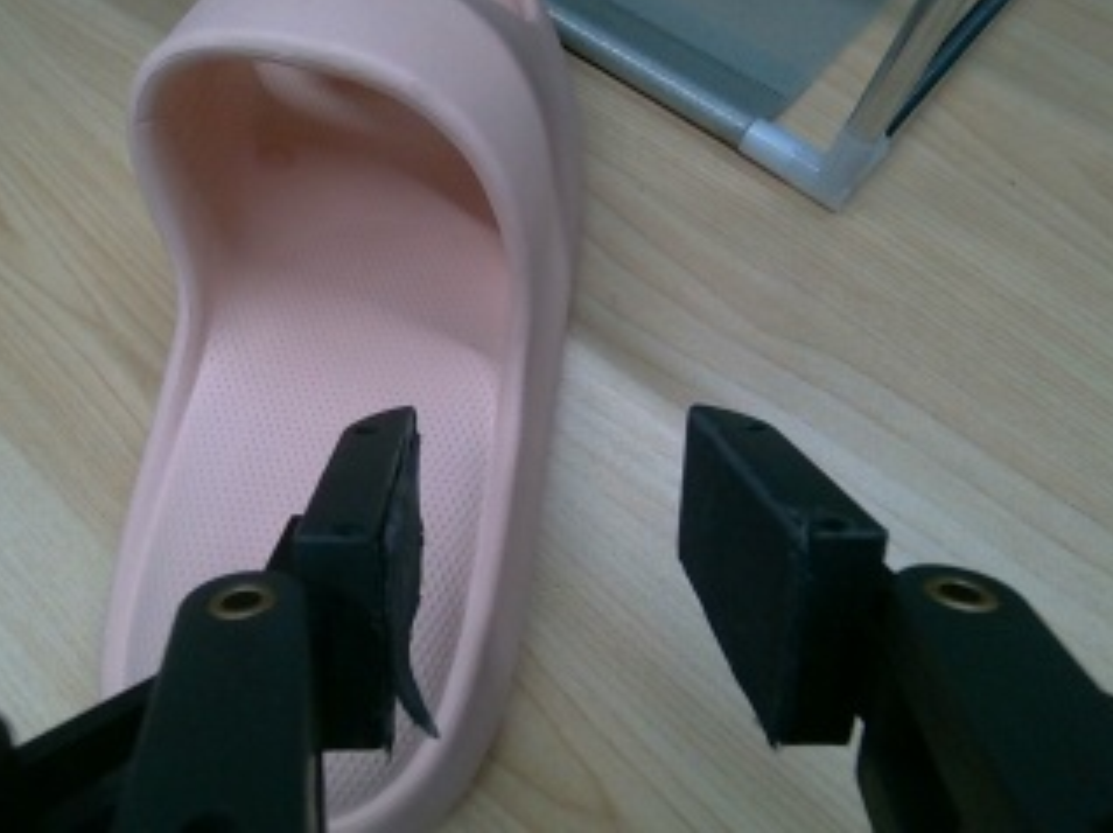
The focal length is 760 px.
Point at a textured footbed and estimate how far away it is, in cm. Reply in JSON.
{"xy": [348, 257], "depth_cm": 19.8}
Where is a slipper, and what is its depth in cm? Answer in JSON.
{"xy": [351, 141], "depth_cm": 22.1}
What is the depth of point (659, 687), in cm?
17.4
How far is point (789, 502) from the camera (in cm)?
7.6
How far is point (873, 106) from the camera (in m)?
0.196
